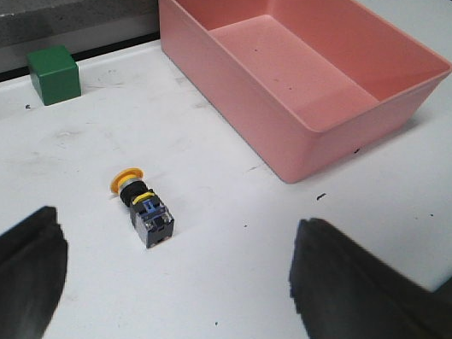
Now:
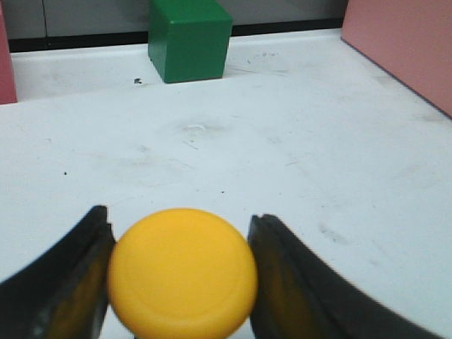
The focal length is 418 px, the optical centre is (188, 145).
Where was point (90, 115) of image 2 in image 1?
[2, 136]
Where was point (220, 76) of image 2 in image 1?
[80, 94]
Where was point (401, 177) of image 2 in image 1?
[172, 146]
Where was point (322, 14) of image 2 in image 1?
[150, 31]
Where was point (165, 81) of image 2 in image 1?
[45, 104]
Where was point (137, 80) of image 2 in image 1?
[27, 106]
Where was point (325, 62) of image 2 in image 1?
[148, 71]
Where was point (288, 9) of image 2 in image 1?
[124, 35]
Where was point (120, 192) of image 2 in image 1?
[25, 180]
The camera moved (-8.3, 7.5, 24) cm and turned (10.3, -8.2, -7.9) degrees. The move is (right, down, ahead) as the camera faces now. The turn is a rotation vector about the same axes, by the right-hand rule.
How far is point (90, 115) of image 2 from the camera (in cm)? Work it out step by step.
Same point in image 1: (2, 136)
Lens distortion: small
Without the rotation = (2, 136) rotated by (-10.3, 8.2, 7.9) degrees = (67, 190)
Parallax in y = 190 − 115 = 75 px
Pixels from centre = 190 − 145 = 45 px
Depth = (focal length × move down − pixels from centre × move ahead) / parallax = (418 × 7.5 − 45 × 24) / 75 = (3135 − 1080) / 75 = 2055 / 75 = 27.4 cm
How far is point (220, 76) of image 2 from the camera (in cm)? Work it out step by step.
Same point in image 1: (80, 94)
Lens distortion: small
Without the rotation = (80, 94) rotated by (-10.3, 8.2, 7.9) degrees = (145, 160)
Parallax in y = 160 − 76 = 84 px
Pixels from centre = 160 − 145 = 15 px
Depth = (focal length × move down − pixels from centre × move ahead) / parallax = (418 × 7.5 − 15 × 24) / 84 = (3135 − 360) / 84 = 2775 / 84 = 33.0 cm
